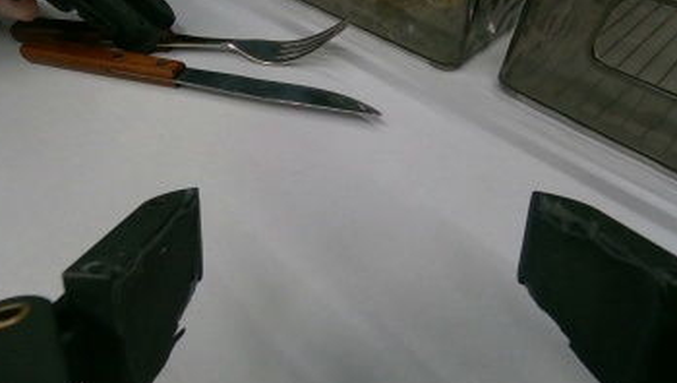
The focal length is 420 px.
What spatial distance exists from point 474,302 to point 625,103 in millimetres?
112

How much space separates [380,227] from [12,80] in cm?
21.9

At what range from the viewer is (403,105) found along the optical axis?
0.686ft

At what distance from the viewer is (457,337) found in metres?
0.135

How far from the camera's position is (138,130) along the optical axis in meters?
0.196

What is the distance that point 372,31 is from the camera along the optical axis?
24.7 cm

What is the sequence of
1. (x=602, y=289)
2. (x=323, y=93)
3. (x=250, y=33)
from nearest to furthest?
(x=602, y=289) < (x=323, y=93) < (x=250, y=33)

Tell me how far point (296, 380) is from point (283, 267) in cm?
3.8

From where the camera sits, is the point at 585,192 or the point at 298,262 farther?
the point at 585,192

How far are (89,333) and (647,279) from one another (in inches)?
3.30

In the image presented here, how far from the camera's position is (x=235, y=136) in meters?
0.193

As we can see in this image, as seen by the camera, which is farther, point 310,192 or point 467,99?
point 467,99

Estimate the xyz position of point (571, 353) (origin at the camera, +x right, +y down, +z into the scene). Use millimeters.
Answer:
(71, 49, 133)

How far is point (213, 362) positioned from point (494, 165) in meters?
0.135

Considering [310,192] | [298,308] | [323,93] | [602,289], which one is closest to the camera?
[602,289]

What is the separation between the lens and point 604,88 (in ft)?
0.598

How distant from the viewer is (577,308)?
0.081m

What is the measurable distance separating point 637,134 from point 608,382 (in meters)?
0.147

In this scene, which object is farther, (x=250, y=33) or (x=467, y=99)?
(x=250, y=33)

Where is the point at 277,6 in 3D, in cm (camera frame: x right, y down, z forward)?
(-4.1, -12.3, 27.4)

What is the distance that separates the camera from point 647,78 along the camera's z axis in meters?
0.170

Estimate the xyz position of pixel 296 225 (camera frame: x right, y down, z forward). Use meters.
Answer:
(-0.016, 0.013, 0.162)

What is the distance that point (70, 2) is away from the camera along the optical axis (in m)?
0.205
